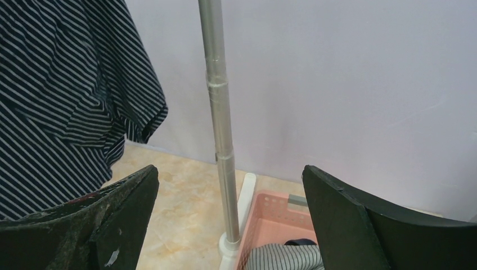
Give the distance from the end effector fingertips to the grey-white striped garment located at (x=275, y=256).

roughly 26.5 cm

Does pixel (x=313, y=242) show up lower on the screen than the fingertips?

yes

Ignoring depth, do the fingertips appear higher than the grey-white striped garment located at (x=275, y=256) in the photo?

yes

